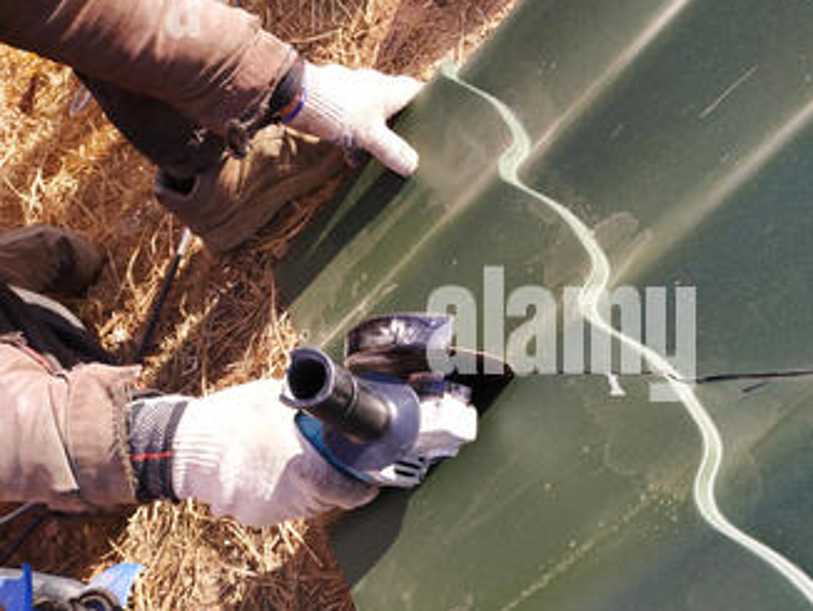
The white work glove located at (x=255, y=460) is at a depth of 101.5 centimetres.
In the comparison between point (x=8, y=440) and point (x=280, y=220), the closer to the camera is point (x=8, y=440).
Point (x=273, y=145) sits 120.8 centimetres from the camera.
Looking through the camera, point (x=447, y=140) is about 113.8 centimetres away.
Measured point to point, the white work glove located at (x=255, y=460) and point (x=447, y=140) are 29.8 centimetres apart.
